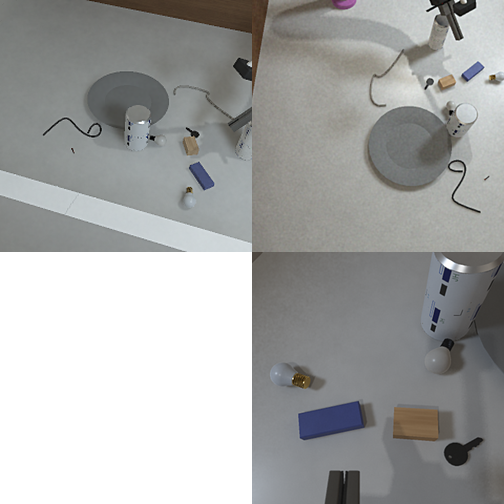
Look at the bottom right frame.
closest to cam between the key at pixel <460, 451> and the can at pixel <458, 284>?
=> Going with the can.
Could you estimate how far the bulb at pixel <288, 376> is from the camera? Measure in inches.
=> 11.4 in from the camera.
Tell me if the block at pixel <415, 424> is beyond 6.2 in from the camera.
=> Yes
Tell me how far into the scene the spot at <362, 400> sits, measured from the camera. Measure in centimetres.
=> Approximately 30.0 cm.
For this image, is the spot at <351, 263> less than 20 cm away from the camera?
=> No
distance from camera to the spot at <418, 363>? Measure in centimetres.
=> Roughly 31.6 cm from the viewpoint.
